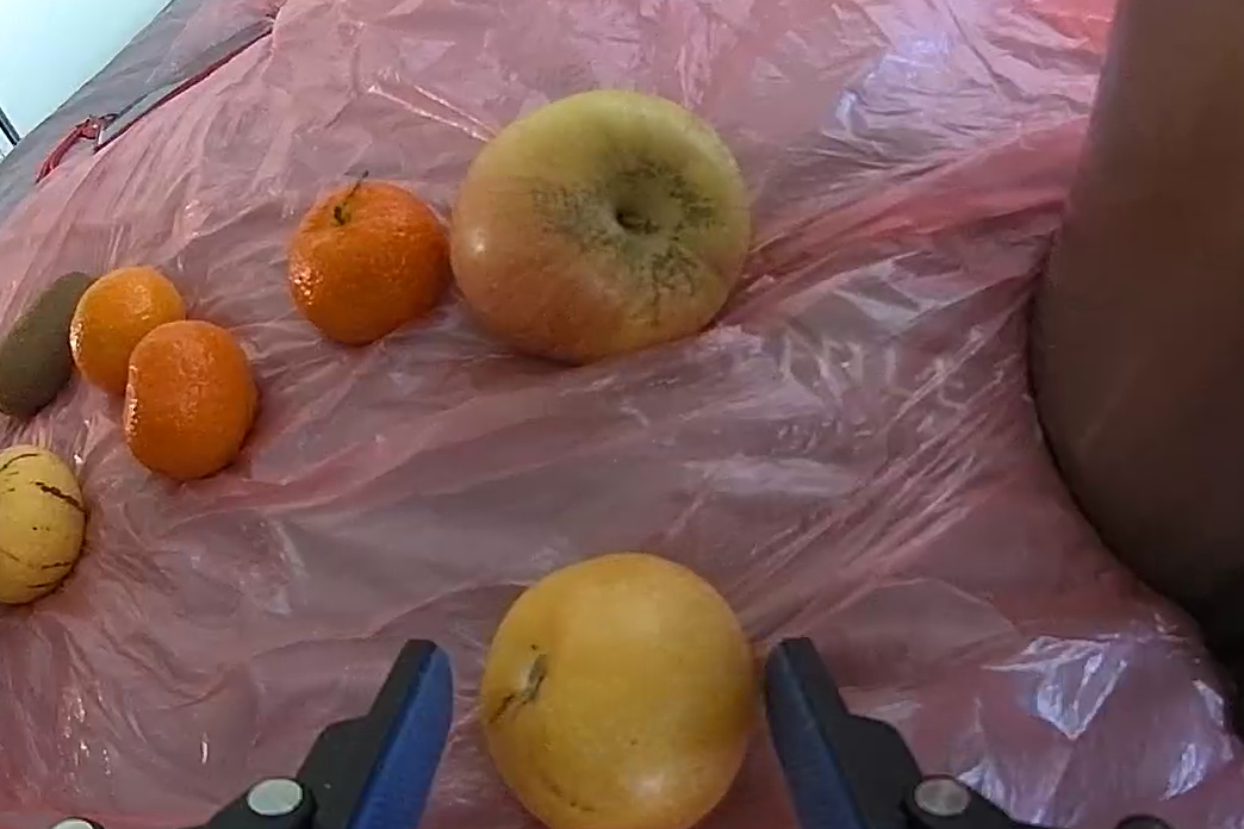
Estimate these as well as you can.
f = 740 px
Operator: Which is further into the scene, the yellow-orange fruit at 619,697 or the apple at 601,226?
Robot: The apple
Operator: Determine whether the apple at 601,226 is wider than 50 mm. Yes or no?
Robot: Yes
